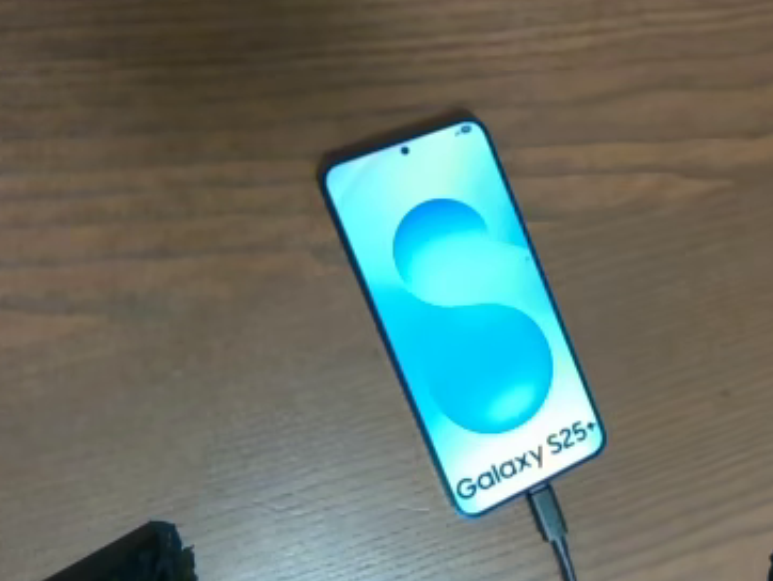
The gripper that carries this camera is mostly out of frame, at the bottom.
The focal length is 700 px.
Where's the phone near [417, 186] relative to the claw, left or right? Left.
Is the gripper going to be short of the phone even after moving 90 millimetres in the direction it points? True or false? True.
